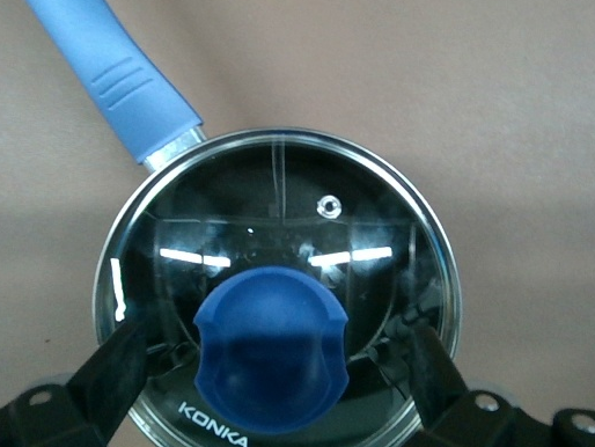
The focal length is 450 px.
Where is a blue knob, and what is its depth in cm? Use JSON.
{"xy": [269, 351], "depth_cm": 16.4}
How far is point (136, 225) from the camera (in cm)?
20.5
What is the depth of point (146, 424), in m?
0.207
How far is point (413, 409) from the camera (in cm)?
21.3
